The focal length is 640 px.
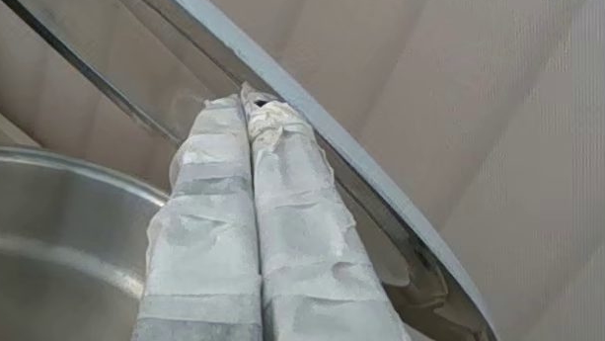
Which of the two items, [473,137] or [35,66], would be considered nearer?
[473,137]

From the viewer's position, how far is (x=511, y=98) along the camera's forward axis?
1.293 feet

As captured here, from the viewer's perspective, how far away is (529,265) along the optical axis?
1.372 feet

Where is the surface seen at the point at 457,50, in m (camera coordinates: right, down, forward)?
(0.091, -0.072, 0.400)

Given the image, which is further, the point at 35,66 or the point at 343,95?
the point at 35,66

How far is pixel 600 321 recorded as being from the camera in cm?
40.8

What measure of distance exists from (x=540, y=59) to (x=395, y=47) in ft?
0.275

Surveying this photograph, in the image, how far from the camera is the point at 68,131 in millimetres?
580

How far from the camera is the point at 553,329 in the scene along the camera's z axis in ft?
1.389

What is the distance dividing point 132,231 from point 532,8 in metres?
0.287

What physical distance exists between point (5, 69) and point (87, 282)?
0.920 ft

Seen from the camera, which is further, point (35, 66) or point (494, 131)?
point (35, 66)

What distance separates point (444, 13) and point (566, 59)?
71 millimetres

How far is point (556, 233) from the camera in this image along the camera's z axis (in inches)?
15.98

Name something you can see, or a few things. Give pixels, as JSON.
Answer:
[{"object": "lid", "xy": [142, 43]}]

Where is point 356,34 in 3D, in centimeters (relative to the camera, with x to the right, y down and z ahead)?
(3.4, -9.0, 42.7)

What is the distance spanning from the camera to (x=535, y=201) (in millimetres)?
406

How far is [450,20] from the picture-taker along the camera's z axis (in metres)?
0.397
